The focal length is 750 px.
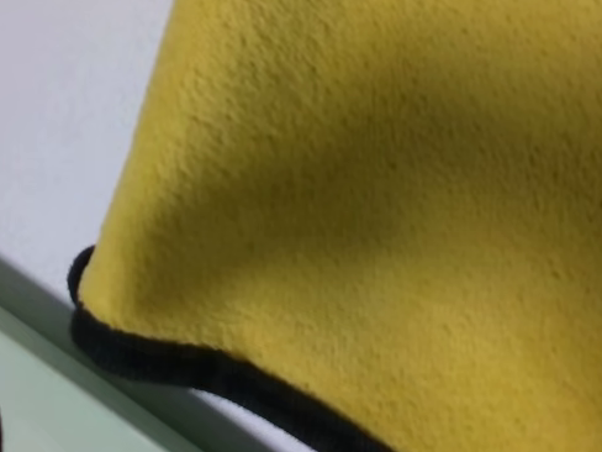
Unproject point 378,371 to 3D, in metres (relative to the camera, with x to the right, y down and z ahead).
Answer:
(0.016, 0.030, 0.158)

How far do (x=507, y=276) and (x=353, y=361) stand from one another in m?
0.036

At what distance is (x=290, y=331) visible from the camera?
0.159 metres

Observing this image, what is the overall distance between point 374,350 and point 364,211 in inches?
1.15

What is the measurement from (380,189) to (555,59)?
0.040 meters

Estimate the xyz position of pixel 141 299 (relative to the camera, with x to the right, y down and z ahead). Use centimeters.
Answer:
(-3.3, 1.5, 15.4)

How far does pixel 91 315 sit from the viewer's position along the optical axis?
159 millimetres

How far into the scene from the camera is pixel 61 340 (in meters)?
0.213

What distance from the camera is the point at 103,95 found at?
0.186 m

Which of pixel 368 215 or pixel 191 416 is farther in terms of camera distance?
pixel 191 416

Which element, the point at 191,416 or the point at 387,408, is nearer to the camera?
the point at 387,408

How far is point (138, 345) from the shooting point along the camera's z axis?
0.516 ft

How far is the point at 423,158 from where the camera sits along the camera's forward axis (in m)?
0.147

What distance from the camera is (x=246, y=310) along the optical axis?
0.158 m

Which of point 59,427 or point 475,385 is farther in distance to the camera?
point 59,427

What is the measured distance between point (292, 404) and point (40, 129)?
9.9cm

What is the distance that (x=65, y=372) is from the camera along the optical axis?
21.5 cm

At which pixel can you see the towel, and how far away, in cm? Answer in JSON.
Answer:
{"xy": [408, 153], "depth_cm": 14.7}
